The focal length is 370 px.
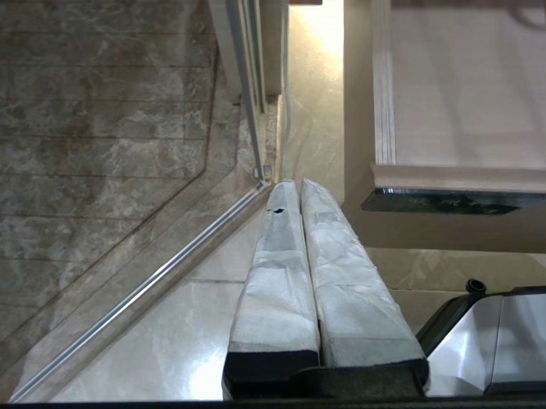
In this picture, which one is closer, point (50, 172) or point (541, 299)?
point (541, 299)

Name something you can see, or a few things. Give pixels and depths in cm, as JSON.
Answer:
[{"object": "floor", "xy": [174, 341], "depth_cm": 61.3}]

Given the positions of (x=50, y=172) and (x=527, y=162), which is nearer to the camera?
(x=527, y=162)

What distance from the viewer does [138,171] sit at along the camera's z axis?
671 mm

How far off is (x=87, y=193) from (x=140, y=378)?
1.095ft

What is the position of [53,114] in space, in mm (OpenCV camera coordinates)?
(-423, -174, 704)

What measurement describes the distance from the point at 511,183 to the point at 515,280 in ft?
1.729

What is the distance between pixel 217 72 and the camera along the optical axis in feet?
2.372

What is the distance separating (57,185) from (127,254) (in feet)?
0.618

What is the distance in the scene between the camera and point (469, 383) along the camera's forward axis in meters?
0.378

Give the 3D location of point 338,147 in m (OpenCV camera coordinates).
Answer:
(0.121, -0.106, 0.702)

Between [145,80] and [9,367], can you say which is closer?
[9,367]

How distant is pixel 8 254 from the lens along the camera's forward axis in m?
0.634

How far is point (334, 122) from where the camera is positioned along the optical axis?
71.4 centimetres

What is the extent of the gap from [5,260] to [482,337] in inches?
28.62

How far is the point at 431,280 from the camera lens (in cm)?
63.6

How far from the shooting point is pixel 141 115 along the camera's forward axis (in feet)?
2.303

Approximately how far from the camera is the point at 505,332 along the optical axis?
1.289ft
